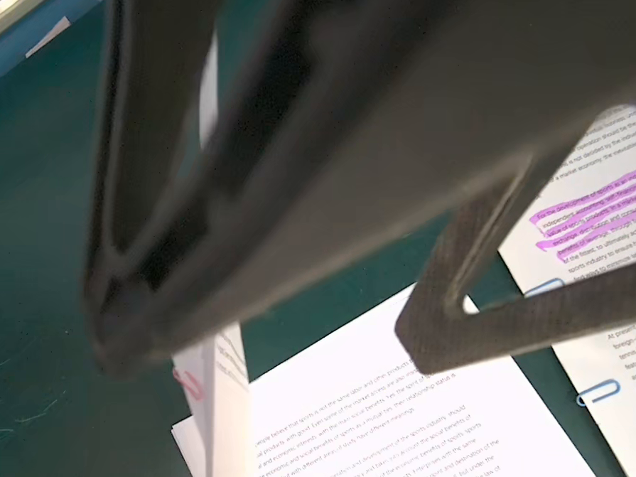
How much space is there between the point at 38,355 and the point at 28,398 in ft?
0.098

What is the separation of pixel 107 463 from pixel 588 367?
0.311 m

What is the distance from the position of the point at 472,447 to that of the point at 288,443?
111 mm

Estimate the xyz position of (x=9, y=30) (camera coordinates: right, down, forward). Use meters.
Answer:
(-0.250, -0.158, 0.371)

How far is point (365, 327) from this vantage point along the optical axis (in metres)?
0.328

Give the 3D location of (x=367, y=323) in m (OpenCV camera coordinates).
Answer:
(0.030, 0.055, 0.329)

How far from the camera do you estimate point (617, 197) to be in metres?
0.368

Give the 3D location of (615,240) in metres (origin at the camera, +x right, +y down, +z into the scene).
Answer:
(0.182, 0.007, 0.358)

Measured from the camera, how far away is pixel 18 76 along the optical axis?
0.385 meters

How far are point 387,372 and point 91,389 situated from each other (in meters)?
0.202

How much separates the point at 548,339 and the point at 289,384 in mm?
226

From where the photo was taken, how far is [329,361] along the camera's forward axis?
0.318 metres

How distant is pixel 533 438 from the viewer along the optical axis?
0.310 metres

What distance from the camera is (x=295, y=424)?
0.302 m

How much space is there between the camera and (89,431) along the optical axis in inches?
11.41

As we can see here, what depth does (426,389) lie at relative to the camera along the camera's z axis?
0.317 meters

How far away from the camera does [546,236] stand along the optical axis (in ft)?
1.170
